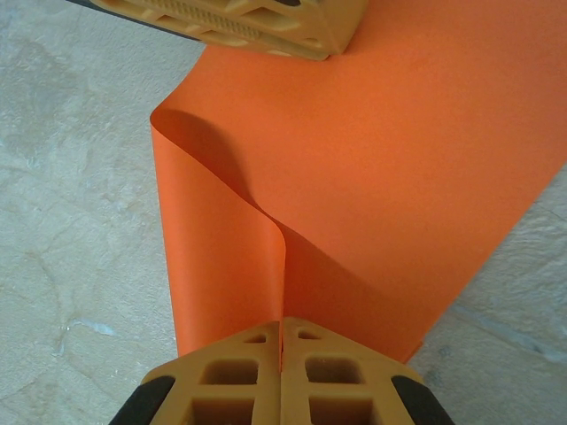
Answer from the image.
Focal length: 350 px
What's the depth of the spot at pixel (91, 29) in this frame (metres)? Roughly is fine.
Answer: approx. 0.13 m
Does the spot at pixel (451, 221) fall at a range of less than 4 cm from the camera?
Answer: no
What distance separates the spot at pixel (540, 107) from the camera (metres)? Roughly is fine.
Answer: approx. 0.07 m
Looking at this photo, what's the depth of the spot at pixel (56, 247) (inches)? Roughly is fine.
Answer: approx. 5 in
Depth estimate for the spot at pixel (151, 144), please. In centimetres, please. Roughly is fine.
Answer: approx. 12 cm
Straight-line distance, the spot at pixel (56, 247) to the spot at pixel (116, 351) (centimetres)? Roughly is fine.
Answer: approx. 4 cm
